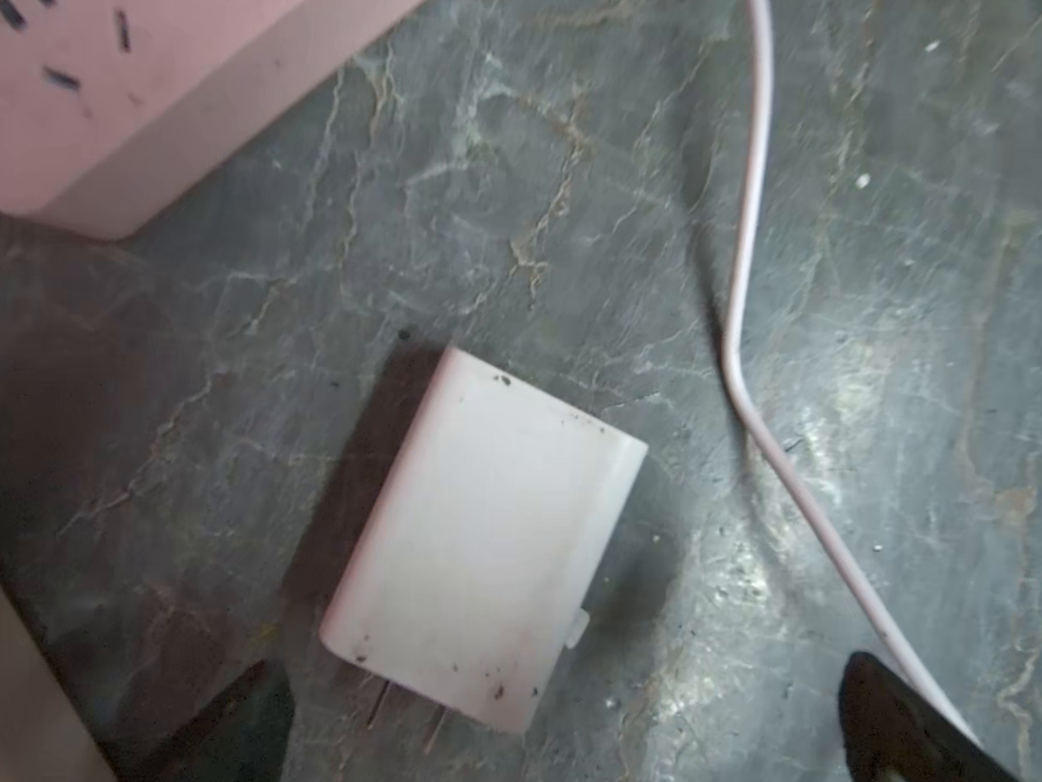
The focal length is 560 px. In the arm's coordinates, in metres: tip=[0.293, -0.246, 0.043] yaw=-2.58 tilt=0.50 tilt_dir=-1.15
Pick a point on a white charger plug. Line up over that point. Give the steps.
White charger plug: at (489, 539)
Spot straight below the gripper: (557, 642)
Error right in the image ≈ -0.014 m
Error up in the image ≈ 0.019 m
Image right, in the arm's axes = (cos(yaw), sin(yaw)) = (cos(-2.58), sin(-2.58)) = (-0.846, -0.533)
Image up, in the arm's axes = (-sin(yaw), cos(yaw)) = (0.533, -0.846)
Move = error right × image right + error up × image up = -0.014 × (-0.846, -0.533) + 0.019 × (0.533, -0.846) = (0.022, -0.009) m
Target = tip + move = (0.293, -0.246) + (0.022, -0.009) = (0.315, -0.255) m
Distance to move = √(0.022² + (-0.009)²) = 0.024 m
Lined up before the move (within 0.02 m)? 0.024 ≥ 0.02, so no
